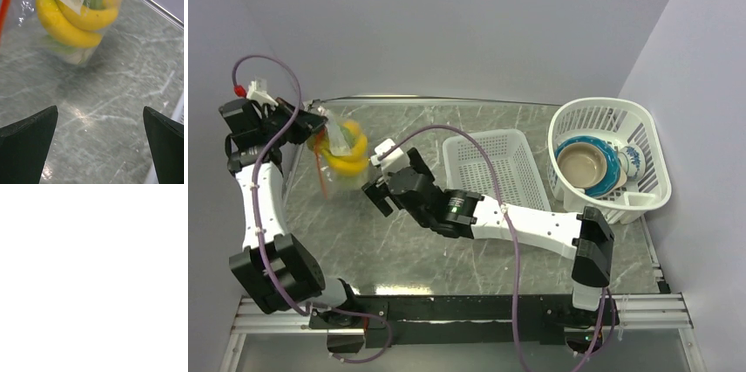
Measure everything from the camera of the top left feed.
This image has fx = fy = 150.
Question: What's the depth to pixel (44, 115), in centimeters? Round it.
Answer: 12

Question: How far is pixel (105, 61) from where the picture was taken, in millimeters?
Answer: 467

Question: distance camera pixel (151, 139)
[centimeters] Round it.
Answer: 12

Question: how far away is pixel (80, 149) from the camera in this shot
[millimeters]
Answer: 376

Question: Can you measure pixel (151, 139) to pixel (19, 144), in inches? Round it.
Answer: 4

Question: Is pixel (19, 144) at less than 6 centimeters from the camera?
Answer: no

